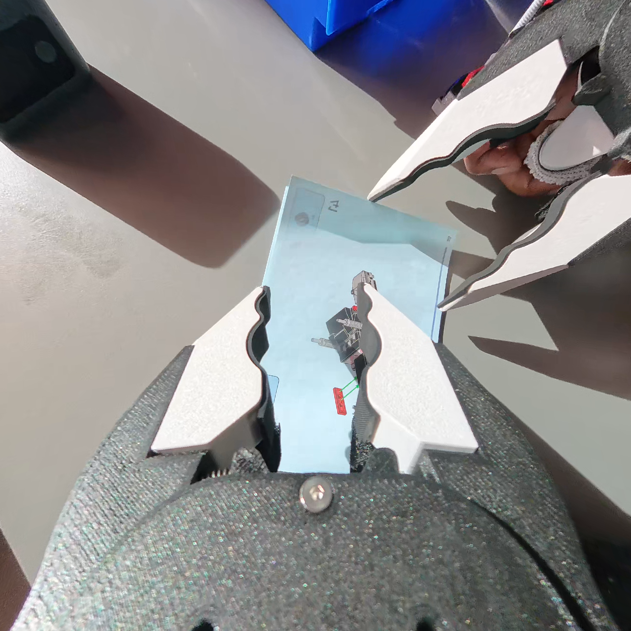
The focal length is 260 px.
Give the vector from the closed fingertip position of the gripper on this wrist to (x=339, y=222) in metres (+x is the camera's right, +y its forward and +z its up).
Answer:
(0.017, 0.038, 0.051)

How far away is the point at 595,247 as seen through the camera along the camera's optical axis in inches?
5.08

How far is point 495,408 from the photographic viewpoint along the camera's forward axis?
71 mm

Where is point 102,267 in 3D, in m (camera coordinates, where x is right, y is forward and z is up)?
(-0.132, 0.164, 0.030)

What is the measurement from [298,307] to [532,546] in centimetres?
14.6

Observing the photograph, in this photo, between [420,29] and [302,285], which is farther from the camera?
[420,29]

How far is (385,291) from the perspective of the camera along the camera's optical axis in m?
0.187

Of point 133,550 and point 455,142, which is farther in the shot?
point 455,142

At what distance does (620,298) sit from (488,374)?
13.7 centimetres

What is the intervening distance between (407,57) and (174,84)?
18.5 cm

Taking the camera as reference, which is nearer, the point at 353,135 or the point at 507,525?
the point at 507,525

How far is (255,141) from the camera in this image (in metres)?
0.191

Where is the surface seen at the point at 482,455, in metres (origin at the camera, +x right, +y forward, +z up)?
(0.038, 0.060, -0.032)

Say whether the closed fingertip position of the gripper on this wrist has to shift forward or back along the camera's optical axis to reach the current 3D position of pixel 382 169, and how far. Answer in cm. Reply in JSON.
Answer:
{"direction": "forward", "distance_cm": 4.9}

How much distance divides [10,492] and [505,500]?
22.7 centimetres

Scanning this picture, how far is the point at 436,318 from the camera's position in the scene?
0.621 ft

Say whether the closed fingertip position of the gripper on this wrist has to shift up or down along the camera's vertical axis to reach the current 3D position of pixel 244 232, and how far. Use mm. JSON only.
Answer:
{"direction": "up", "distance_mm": 40}

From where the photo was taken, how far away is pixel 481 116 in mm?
132

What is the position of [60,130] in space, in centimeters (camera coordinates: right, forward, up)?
(-16.6, 17.3, 12.1)

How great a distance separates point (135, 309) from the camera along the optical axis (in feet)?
0.536

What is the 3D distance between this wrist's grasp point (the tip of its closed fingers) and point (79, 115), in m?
0.197

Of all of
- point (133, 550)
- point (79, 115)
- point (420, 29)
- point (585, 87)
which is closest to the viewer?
point (133, 550)

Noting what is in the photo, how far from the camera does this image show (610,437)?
19.5 centimetres

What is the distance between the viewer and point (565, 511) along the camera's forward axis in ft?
0.168

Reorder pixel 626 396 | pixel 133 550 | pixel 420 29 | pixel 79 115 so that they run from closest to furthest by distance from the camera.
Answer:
1. pixel 133 550
2. pixel 79 115
3. pixel 626 396
4. pixel 420 29

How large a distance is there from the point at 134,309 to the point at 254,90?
17.9 centimetres

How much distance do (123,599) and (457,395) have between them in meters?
0.079
